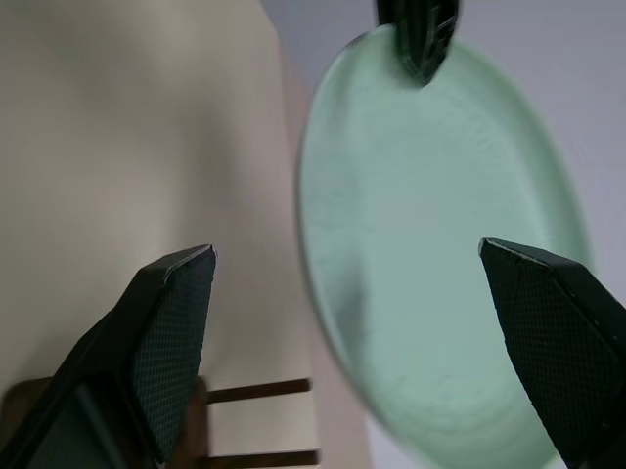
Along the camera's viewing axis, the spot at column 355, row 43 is 15.1 cm out.
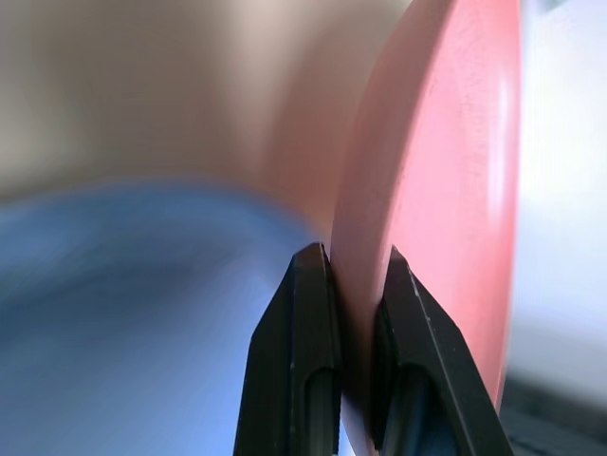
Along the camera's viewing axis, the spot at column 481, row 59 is 15.5 cm out.
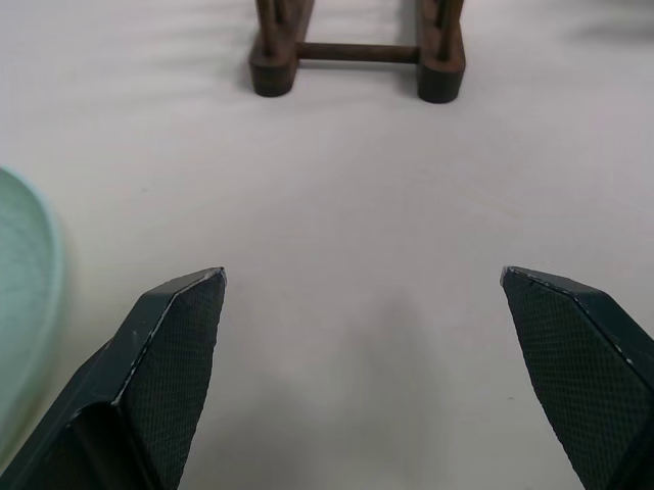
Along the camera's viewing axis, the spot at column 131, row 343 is 6.4 cm out.
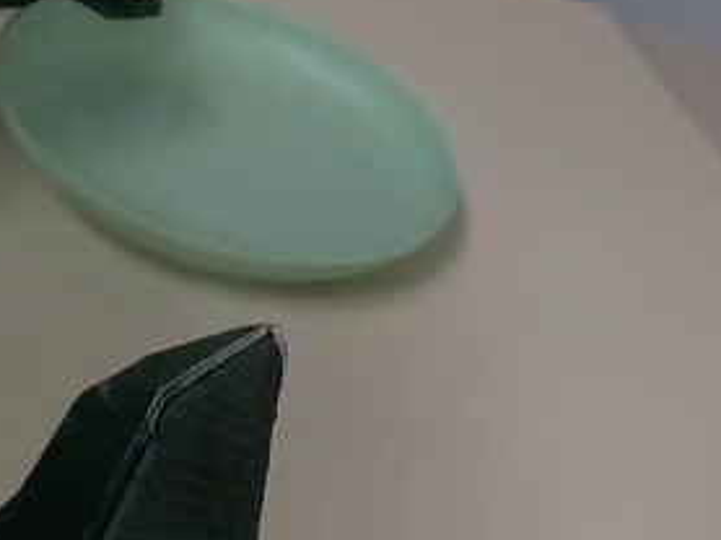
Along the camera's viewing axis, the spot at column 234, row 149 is 46.1 cm out.
